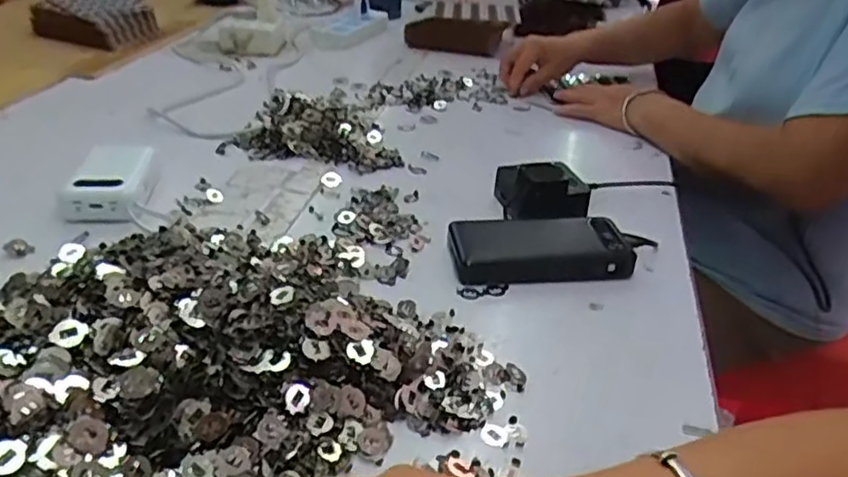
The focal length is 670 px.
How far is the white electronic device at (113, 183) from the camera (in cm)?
64.6
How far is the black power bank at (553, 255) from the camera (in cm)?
58.7
